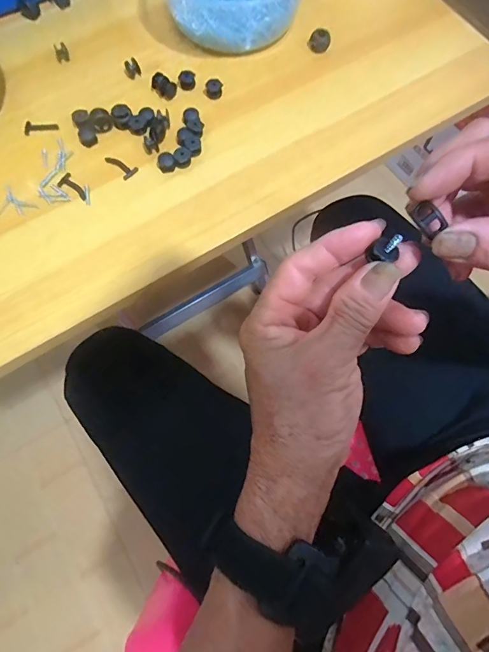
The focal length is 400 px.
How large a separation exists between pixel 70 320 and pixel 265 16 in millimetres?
302

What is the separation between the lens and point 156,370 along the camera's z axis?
422mm

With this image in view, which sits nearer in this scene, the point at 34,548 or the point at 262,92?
the point at 262,92

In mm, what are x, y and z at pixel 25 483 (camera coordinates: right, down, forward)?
(-388, 280, 704)

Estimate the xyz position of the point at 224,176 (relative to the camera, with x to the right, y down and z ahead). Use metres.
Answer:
(-0.016, -0.119, 0.316)

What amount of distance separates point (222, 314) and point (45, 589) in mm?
567

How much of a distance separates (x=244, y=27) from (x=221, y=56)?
2.9cm

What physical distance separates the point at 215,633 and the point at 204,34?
41.9 centimetres

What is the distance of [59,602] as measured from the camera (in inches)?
25.53

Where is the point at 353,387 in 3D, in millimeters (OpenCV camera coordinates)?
(49, 28, 179)

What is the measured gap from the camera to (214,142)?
32.5 cm

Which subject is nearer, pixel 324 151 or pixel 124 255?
pixel 124 255

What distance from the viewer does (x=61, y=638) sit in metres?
0.625

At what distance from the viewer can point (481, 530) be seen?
0.243m

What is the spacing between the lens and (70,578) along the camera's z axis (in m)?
0.665

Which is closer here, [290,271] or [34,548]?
[290,271]

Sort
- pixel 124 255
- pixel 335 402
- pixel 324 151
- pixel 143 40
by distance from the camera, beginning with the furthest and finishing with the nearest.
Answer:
pixel 143 40
pixel 324 151
pixel 124 255
pixel 335 402

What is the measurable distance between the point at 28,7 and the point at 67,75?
0.081 metres

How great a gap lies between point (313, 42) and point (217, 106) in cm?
10.6

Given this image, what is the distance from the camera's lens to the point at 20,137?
32.7 cm

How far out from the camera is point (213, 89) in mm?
332

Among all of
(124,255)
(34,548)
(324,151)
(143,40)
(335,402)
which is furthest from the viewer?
(34,548)

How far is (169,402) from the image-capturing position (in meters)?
0.414
